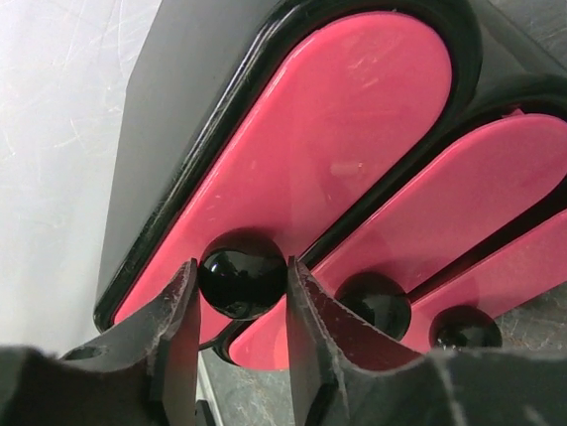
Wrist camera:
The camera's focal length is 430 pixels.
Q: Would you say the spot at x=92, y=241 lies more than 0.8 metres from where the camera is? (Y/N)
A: N.
